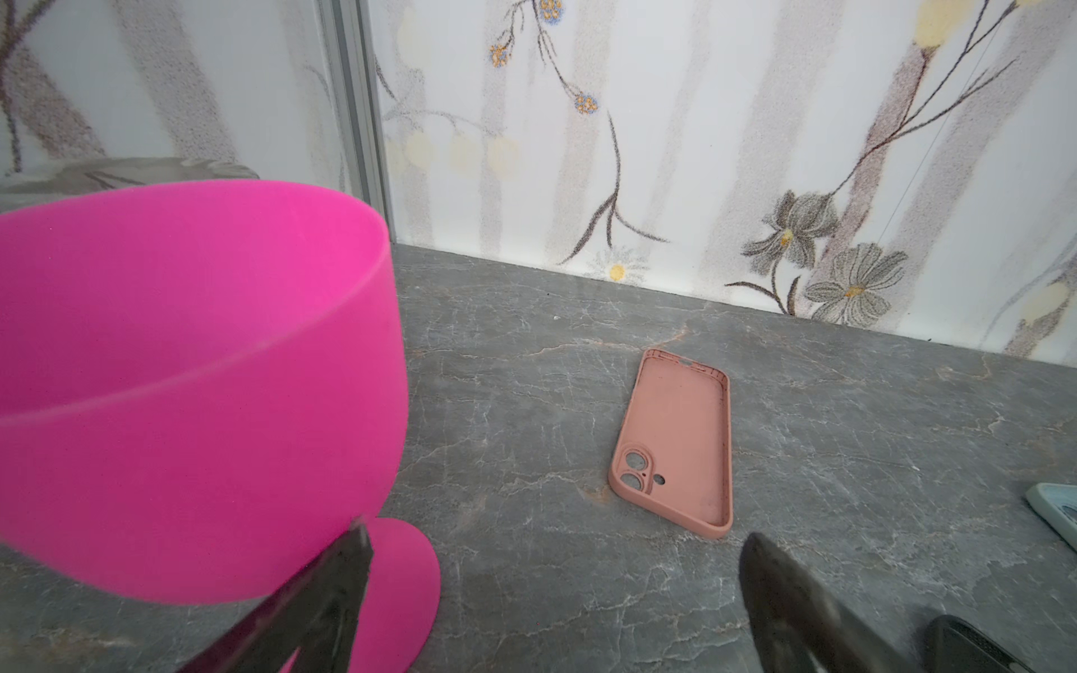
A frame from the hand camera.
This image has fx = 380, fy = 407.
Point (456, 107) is 15 cm above the table.
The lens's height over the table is 21 cm.
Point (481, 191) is 6 cm above the table.
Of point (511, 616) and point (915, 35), point (915, 35) is higher.
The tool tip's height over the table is 11 cm.
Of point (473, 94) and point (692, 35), point (692, 35) is higher.
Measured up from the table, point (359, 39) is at 19 cm.
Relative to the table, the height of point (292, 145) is 11 cm.
